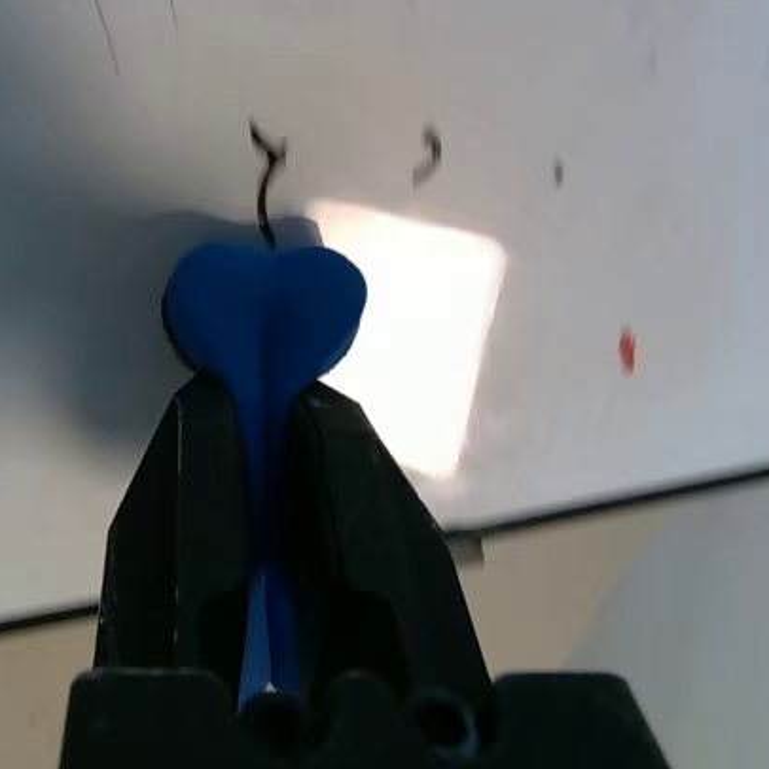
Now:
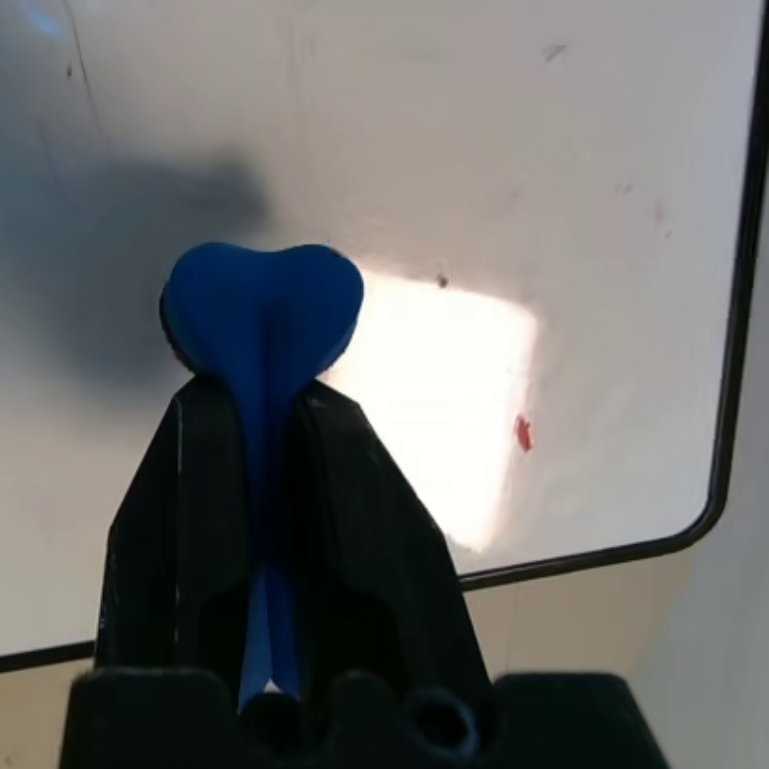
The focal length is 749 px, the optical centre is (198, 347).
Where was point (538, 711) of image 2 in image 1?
on the gripper
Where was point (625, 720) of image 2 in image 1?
on the gripper
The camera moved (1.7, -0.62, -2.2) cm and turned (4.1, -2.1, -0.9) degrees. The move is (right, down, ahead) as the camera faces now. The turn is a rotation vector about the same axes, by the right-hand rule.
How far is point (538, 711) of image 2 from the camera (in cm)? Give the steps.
In image 1: it moves with the camera, so can't triangulate
Depth ≈ 6.1 cm
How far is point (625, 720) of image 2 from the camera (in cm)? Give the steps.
In image 1: it moves with the camera, so can't triangulate
Depth ≈ 6.1 cm
